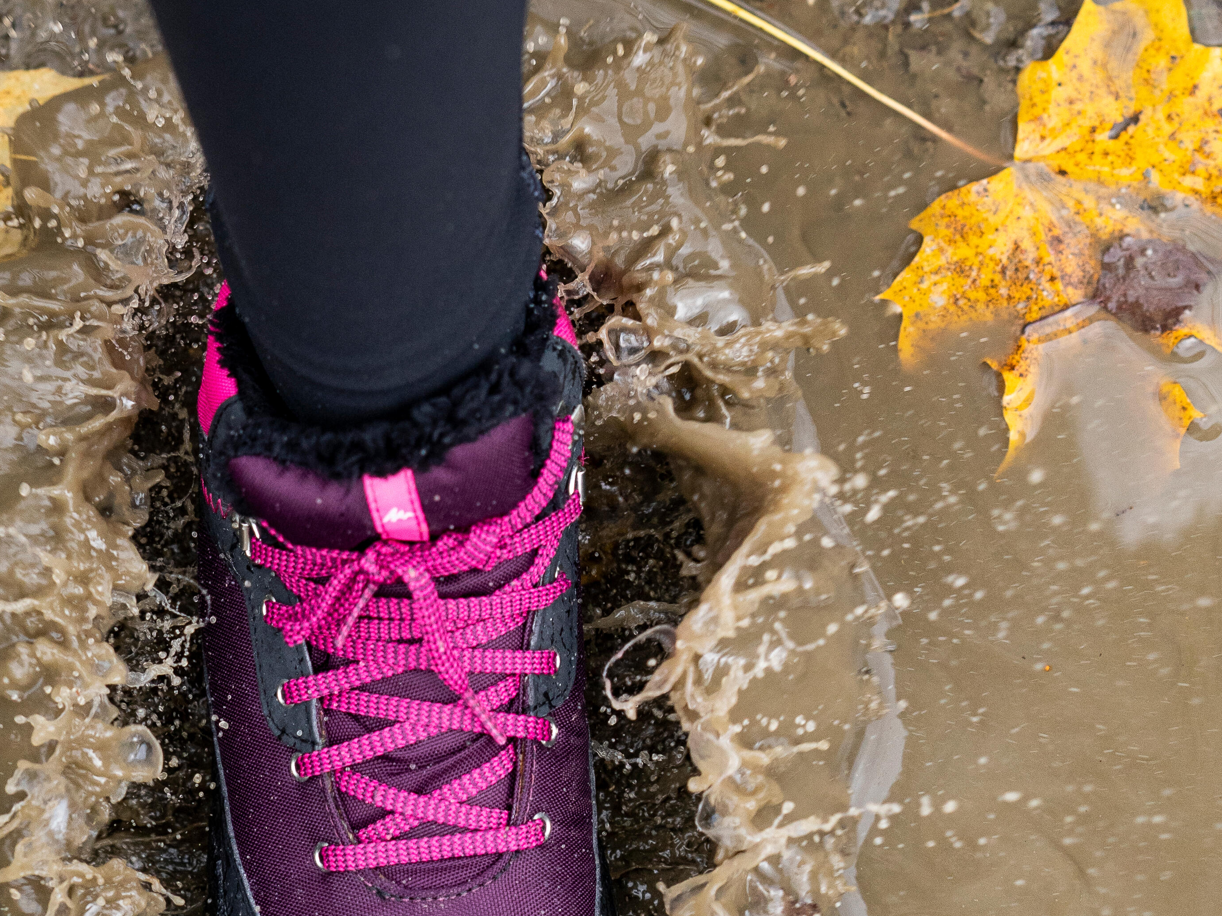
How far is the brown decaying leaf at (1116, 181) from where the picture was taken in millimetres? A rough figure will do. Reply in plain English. Around 717 mm.
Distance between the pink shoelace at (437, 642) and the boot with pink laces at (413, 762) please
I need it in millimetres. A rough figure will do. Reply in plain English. Straight line: 48 mm.
